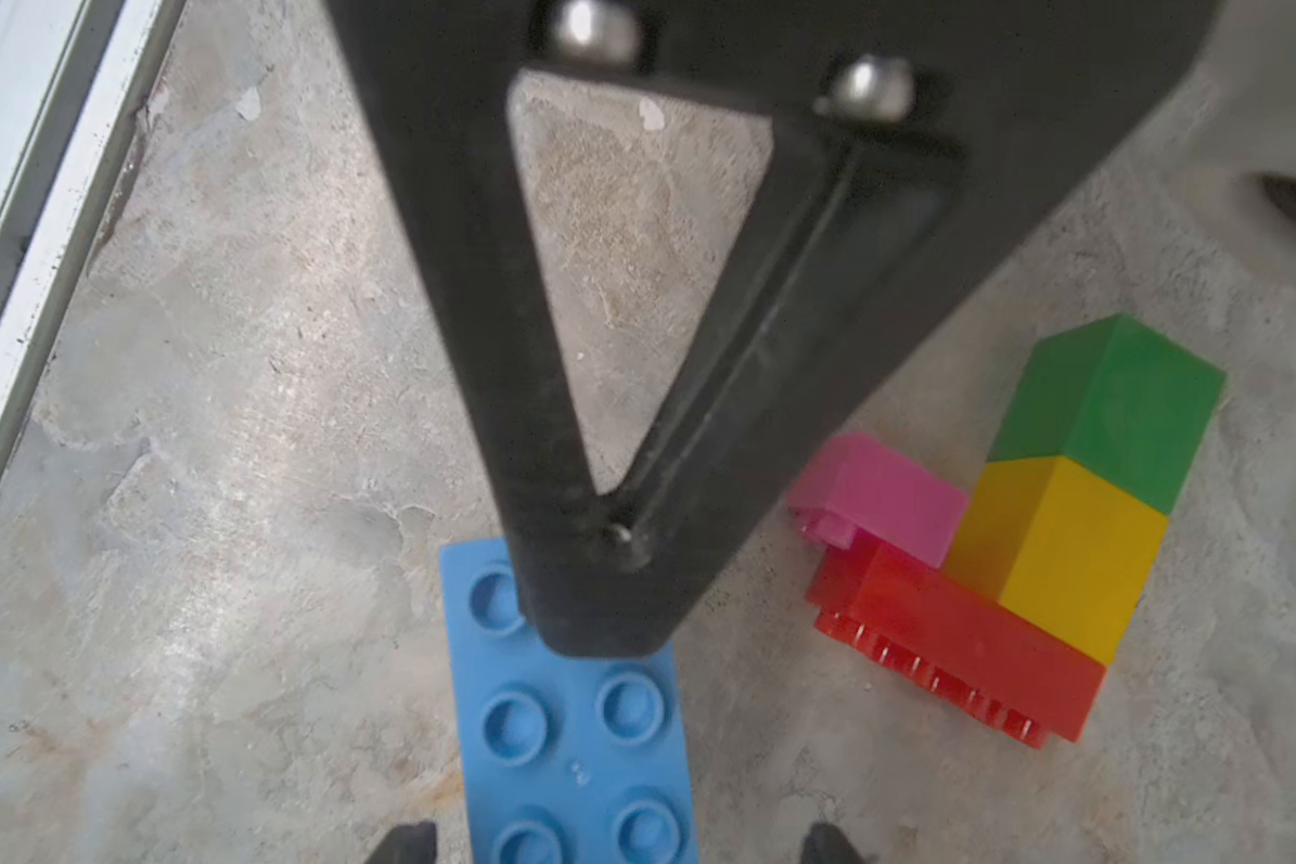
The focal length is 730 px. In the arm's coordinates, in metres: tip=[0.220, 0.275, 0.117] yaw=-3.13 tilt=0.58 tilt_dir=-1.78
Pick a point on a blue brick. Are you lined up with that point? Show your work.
Blue brick: pixel (578, 787)
Spot straight below the gripper: (615, 851)
Offset right in the picture ≈ -0.005 m
Offset up in the picture ≈ 0.007 m
Picture right, in the arm's axes = (cos(yaw), sin(yaw)) = (cos(-3.13), sin(-3.13)) = (-1.000, -0.012)
Picture up, in the arm's axes = (-sin(yaw), cos(yaw)) = (0.012, -1.000)
Move = offset right * picture right + offset up * picture up = -0.005 * (-1.000, -0.012) + 0.007 * (0.012, -1.000) = (0.005, -0.007) m
Target = tip + move = (0.220, 0.275) + (0.005, -0.007) = (0.225, 0.268) m
Length of the move = sqrt(0.005^2 + (-0.007)^2) = 0.009 m
Lined up (within 0.02 m)? 0.009 < 0.02, so yes
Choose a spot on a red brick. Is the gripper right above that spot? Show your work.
Red brick: pixel (949, 650)
Spot straight below the gripper: (615, 851)
Offset right in the picture ≈ 0.092 m
Offset up in the picture ≈ 0.011 m
Picture right, in the arm's axes = (cos(yaw), sin(yaw)) = (cos(-3.13), sin(-3.13)) = (-1.000, -0.012)
Picture up, in the arm's axes = (-sin(yaw), cos(yaw)) = (0.012, -1.000)
Move = offset right * picture right + offset up * picture up = 0.092 * (-1.000, -0.012) + 0.011 * (0.012, -1.000) = (-0.092, -0.012) m
Target = tip + move = (0.220, 0.275) + (-0.092, -0.012) = (0.128, 0.263) m
Length of the move = sqrt((-0.092)^2 + (-0.012)^2) = 0.093 m
Lined up (within 0.02 m)? 0.093 >= 0.02, so no
